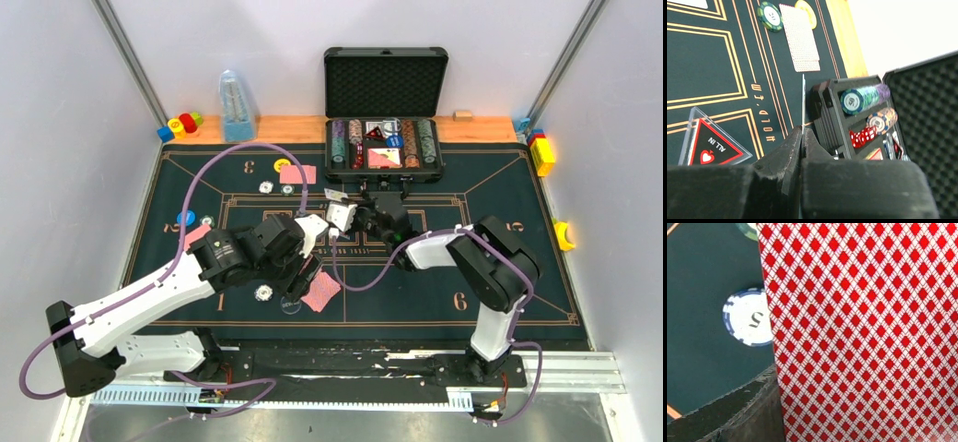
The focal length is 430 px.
Query: the camera and the white chip at pixel (747, 318) more than 13 cm apart?
Result: Yes.
Query: Is the camera more than 8 cm away from the surface at (830, 381)?
Result: Yes.
Query: Tell me the distance from the viewpoint to the red-backed playing card at pixel (901, 352).
Result: Around 10.3 cm.
Query: So how far away from us is the surface at (846, 326) in this picture?
Result: Around 10.2 cm.
